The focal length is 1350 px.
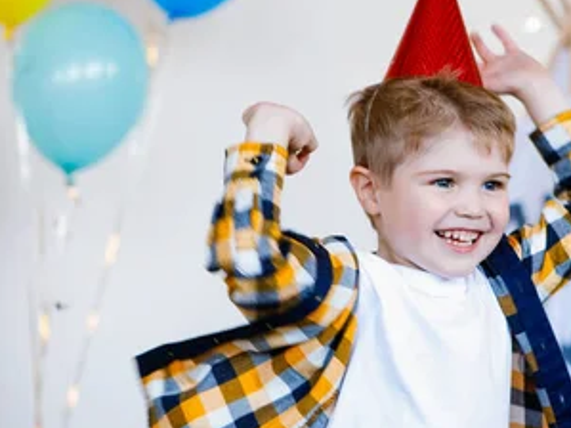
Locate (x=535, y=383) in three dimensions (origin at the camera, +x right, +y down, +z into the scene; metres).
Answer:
(0.30, 0.20, 1.60)

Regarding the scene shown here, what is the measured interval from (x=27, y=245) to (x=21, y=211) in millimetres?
78

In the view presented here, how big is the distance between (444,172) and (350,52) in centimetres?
162

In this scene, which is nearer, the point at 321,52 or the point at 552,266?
the point at 552,266

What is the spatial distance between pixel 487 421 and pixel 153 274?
163 cm

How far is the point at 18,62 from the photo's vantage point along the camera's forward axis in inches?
99.1

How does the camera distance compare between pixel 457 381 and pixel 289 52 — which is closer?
pixel 457 381

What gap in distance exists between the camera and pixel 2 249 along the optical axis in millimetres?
3008

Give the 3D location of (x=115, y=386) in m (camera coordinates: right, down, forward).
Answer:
(-0.38, 0.39, 3.04)

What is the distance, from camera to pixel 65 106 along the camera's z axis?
8.03ft

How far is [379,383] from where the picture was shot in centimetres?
149

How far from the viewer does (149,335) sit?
3049 mm

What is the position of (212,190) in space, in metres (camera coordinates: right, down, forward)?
(-0.16, -0.05, 3.07)

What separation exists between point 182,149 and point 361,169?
4.95 ft

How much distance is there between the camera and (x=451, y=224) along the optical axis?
1501 mm

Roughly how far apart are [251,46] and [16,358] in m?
0.87

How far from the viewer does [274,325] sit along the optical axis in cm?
143

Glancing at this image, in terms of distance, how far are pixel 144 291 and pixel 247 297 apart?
1.69 meters

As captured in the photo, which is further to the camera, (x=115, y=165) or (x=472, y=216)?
(x=115, y=165)

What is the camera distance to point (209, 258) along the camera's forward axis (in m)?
1.39

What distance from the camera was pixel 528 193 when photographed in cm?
262
